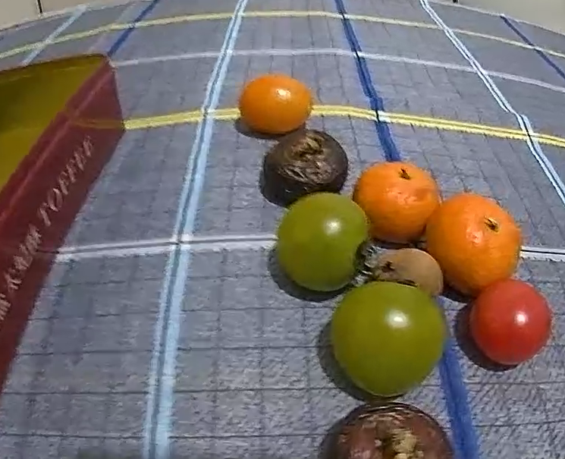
Tell me the distance between pixel [164, 413] and the large green tomato at [385, 337]. (Unit: cm)
7.7
Pick the nearer of the small brown kiwi-like fruit at [408, 271] and the large green tomato at [385, 337].
large green tomato
Which has more distance from the camera: the lone small orange at [274, 104] or pixel [164, 413]?
lone small orange at [274, 104]
Can you tell if pixel [318, 349] is more than 30cm away from the camera? (Y/N)
N
I want to know how far pixel [318, 349] is from the lone small orange at [274, 104]. (Unit: cm)
13.9
Taking pixel [149, 429] as the closer one, how much farther is pixel [12, 329]? (Unit: cm)
2.1
